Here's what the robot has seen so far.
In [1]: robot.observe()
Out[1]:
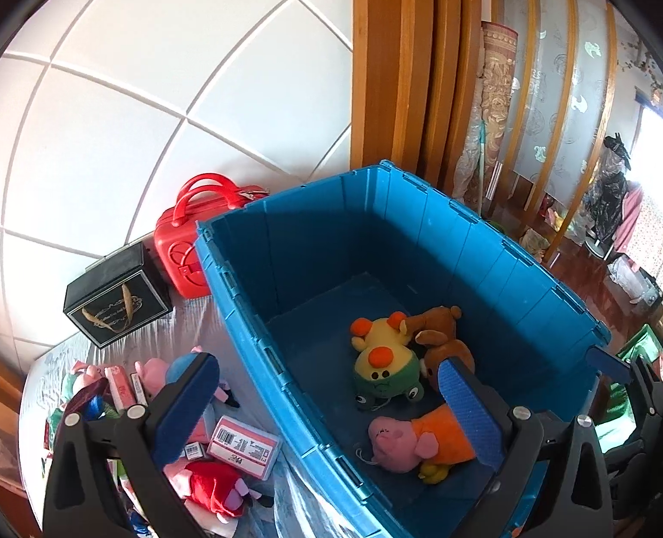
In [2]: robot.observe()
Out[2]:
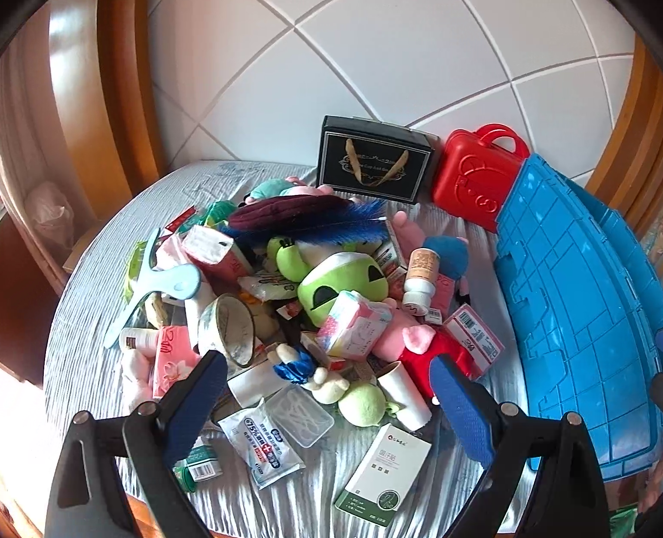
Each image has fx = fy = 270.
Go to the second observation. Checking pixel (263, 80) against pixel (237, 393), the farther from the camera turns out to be pixel (263, 80).
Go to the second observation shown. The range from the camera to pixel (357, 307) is 313mm.
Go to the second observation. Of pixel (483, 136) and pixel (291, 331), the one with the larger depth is pixel (483, 136).
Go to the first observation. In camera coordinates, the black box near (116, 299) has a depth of 487mm.
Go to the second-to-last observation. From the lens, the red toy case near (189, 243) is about 521mm away.
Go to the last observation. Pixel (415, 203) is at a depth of 693mm.
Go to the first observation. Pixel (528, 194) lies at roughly 1153mm from the camera.
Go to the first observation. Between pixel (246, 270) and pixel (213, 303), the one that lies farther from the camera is pixel (213, 303).
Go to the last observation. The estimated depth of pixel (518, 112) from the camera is 523mm.
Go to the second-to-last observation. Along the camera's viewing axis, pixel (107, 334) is 509mm out.
